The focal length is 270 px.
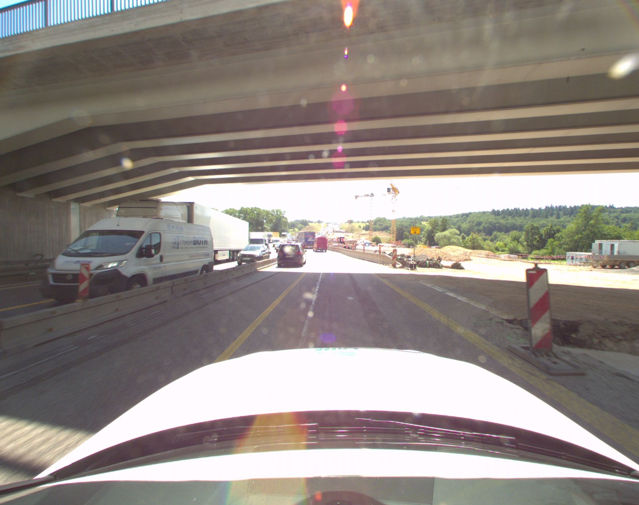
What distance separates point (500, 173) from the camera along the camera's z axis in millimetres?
14257

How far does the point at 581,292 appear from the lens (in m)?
9.57

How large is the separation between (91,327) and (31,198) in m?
17.5

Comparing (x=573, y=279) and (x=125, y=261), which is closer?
(x=125, y=261)

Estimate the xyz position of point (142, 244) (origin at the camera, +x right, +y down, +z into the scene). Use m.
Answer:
(-5.38, -0.24, 8.59)

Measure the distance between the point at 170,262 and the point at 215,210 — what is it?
447 inches

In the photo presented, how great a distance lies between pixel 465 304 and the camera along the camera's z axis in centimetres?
680

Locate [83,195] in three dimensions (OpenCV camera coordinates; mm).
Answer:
(-14813, -3587, 17873)

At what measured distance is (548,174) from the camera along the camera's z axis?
1400 centimetres

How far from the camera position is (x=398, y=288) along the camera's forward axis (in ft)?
31.2

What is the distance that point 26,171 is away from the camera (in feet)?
43.3

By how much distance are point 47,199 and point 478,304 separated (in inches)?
940

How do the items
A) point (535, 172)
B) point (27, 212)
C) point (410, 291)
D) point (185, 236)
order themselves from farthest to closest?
point (27, 212), point (535, 172), point (185, 236), point (410, 291)

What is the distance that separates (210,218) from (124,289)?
40.6 ft

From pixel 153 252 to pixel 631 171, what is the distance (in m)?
21.5

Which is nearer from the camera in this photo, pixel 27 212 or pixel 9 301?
pixel 9 301

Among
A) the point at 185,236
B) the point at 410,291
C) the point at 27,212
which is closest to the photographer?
the point at 410,291

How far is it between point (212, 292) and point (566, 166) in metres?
18.0

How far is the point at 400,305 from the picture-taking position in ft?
22.3

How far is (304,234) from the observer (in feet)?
207

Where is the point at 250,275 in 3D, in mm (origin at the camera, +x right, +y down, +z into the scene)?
(-3472, 1128, 14099)

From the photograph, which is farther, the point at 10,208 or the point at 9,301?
the point at 10,208

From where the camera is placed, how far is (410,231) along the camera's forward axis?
1637 centimetres
